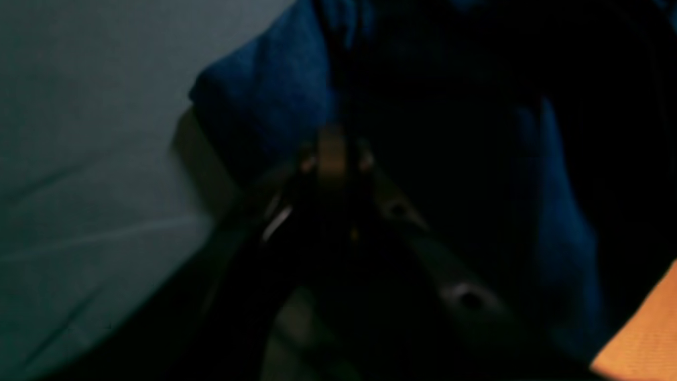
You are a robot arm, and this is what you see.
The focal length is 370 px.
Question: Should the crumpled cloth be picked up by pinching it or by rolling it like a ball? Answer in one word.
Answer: Pinching

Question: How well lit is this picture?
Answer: Very dark and dim

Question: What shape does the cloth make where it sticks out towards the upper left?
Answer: A rounded corner

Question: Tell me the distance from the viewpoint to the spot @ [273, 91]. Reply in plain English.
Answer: The camera is 5.2 inches from the spot @ [273, 91].

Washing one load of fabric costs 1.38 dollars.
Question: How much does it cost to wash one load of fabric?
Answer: 1.38 dollars

